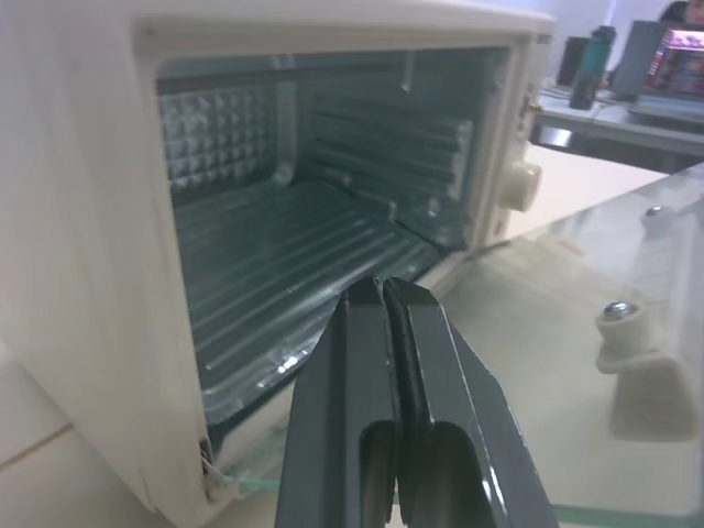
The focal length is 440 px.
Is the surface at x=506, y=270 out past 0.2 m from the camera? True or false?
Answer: true
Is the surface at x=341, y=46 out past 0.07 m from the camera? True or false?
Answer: true
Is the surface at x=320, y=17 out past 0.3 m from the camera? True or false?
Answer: false
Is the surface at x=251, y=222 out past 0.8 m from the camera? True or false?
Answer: false
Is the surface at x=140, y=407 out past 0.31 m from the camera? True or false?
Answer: false
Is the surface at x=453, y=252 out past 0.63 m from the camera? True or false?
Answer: false
